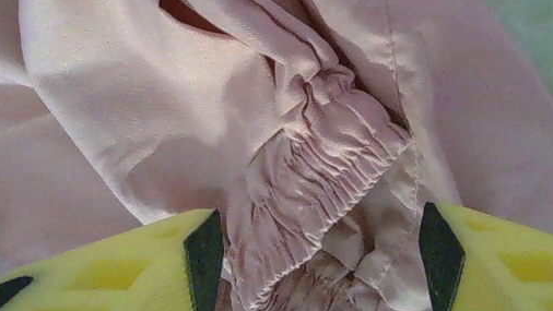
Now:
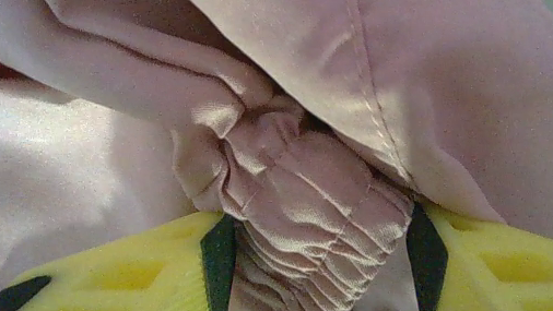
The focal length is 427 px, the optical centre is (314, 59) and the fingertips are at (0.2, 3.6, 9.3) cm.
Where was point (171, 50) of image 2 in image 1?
[289, 22]
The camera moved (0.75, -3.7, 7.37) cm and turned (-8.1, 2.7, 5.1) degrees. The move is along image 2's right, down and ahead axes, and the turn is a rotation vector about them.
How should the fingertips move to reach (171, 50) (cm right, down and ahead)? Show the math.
Match in image 1: (289, 22)
Lens distortion: small
With the camera's turn undone = (289, 22) rotated by (8.1, -2.7, -5.1) degrees = (262, -37)
Parallax in x = 262 − 171 = 91 px
Pixels from centre = 262 − 314 = -52 px
Depth = (focal length × move right − pixels from centre × move ahead) ÷ parallax = (427 × 0.75 − (-52) × 7.37) ÷ 91 = (320.25 − (-383.24)) ÷ 91 = 703.49 ÷ 91 = 7.7 cm
Right of the camera = (x − centre x) × depth ÷ focal length = (171 − 314) × 7.7 ÷ 427 = -2.6 cm
Down from the camera = (y − centre y) × depth ÷ focal length = (50 − 59) × 7.7 ÷ 427 = -0.2 cm
From the fingertips = (right, down, depth) − fingertips = (-2.6, -0.2, 7.7) − (0.2, 3.6, 9.3) = (-2.8, -3.8, -1.6) cm
Is that point where the fingertips would close? no
